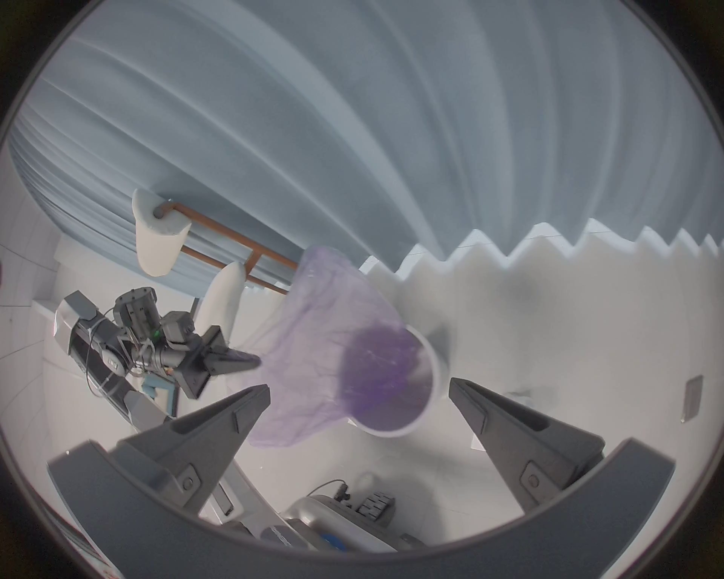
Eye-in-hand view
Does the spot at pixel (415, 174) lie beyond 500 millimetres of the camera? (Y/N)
N
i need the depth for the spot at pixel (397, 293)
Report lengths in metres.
Estimated at 0.68 metres.
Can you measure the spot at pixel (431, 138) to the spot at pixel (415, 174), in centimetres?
Close to 8 centimetres.
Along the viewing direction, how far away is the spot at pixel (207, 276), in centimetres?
The spot at pixel (207, 276) sits about 125 centimetres away.
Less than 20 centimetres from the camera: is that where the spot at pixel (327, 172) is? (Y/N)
N
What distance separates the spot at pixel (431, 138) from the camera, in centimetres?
About 30 centimetres.
